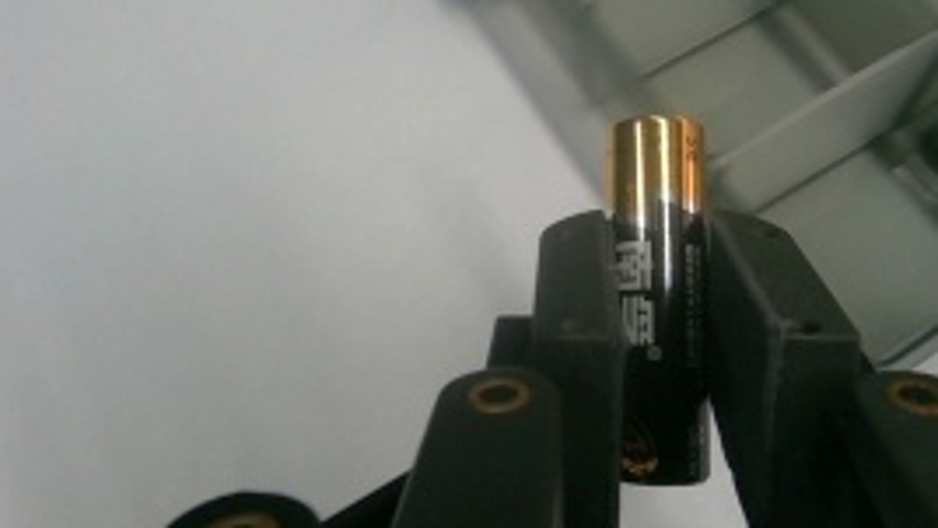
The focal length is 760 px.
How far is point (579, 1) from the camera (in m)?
0.17
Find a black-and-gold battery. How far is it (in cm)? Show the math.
Location: (656, 187)
Edge pixels: (654, 116), (667, 483)
Apparent size = √((667 - 654)² + (483 - 116)²) = 367 px
Actual size ≈ 4.8 cm
Distance = focal length × actual size / apparent size = 760 × 4.8 / 367 = 9.9 cm
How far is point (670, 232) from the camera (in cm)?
10.0
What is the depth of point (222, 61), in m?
0.21
